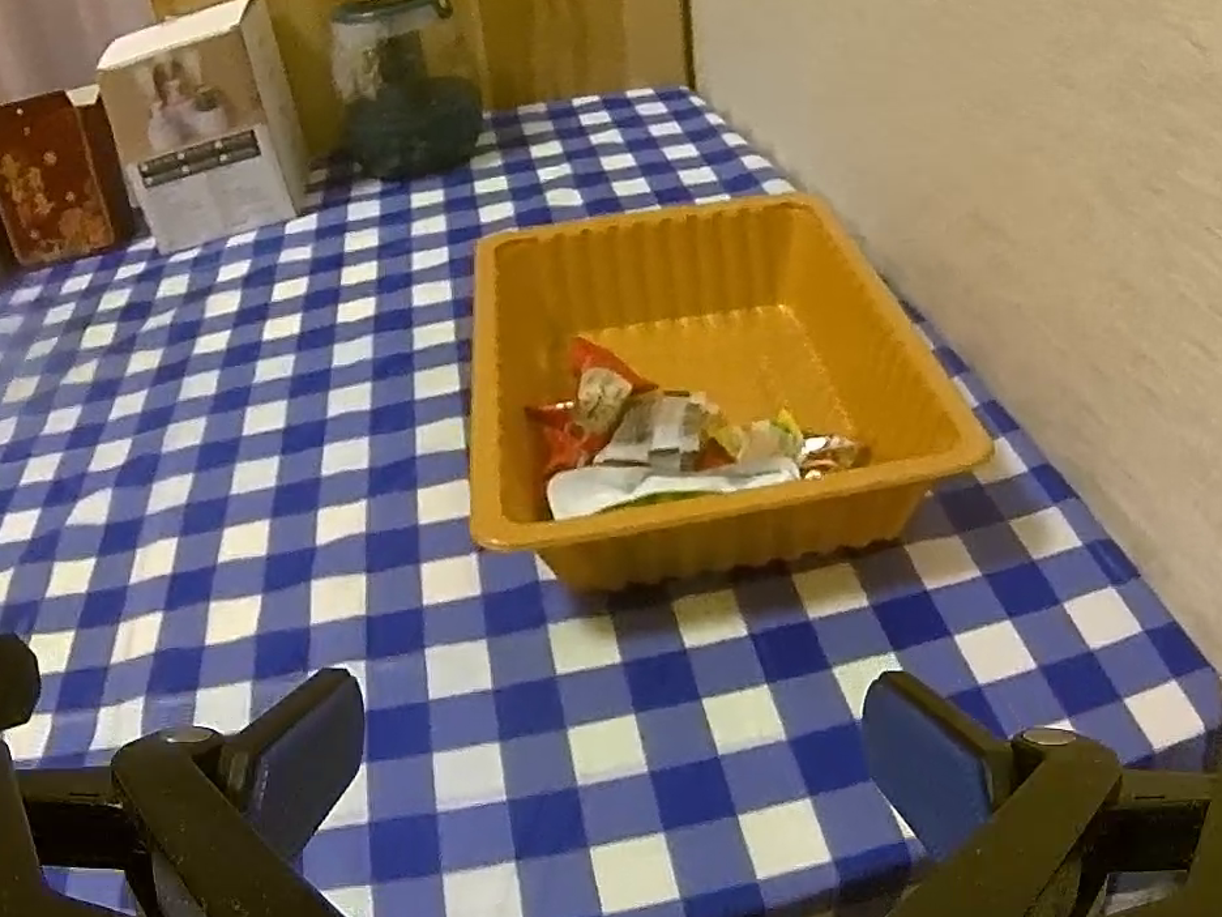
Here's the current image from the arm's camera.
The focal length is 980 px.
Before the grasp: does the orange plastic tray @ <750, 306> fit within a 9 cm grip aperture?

Nope

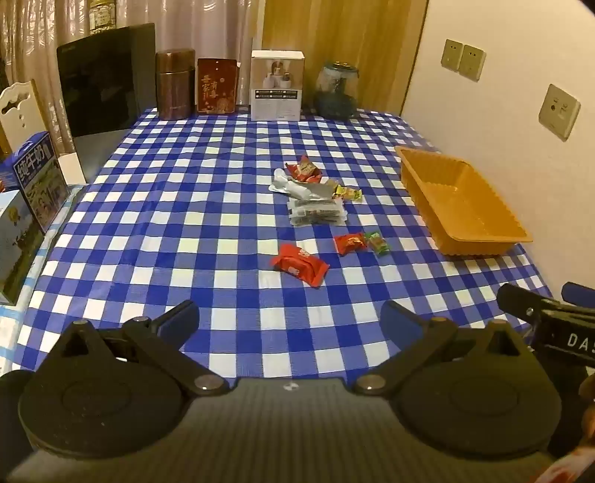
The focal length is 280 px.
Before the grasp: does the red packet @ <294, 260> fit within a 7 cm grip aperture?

Yep

